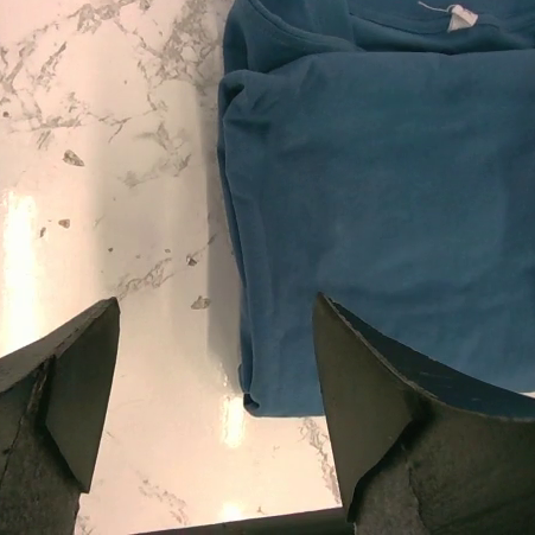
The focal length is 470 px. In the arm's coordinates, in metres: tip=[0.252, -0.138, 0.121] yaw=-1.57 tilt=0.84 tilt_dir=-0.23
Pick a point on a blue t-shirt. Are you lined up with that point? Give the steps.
Blue t-shirt: pixel (397, 148)
Going straight down, the gripper lands at: (166, 271)
Error right in the picture ≈ 0.129 m
Error up in the picture ≈ 0.067 m
Picture right, in the arm's axes = (cos(yaw), sin(yaw)) = (cos(-1.57), sin(-1.57)) = (0.001, -1.000)
Picture up, in the arm's axes = (-sin(yaw), cos(yaw)) = (1.000, 0.001)
Move = error right * picture right + error up * picture up = 0.129 * (0.001, -1.000) + 0.067 * (1.000, 0.001) = (0.067, -0.129) m
Goal = tip + move = (0.252, -0.138) + (0.067, -0.129) = (0.319, -0.267) m
Length of the move = sqrt(0.067^2 + (-0.129)^2) = 0.145 m
Lined up (within 0.02 m)? 0.145 >= 0.02, so no
